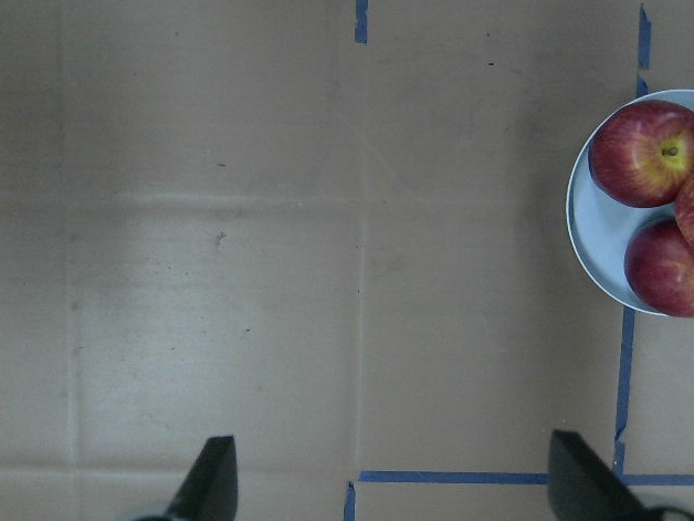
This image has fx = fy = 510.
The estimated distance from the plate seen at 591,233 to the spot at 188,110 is 350 millimetres.
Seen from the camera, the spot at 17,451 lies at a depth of 450 millimetres.
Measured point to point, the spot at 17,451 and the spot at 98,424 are 78 millimetres apart.
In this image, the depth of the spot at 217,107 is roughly 425 millimetres.
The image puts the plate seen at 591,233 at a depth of 426 millimetres.
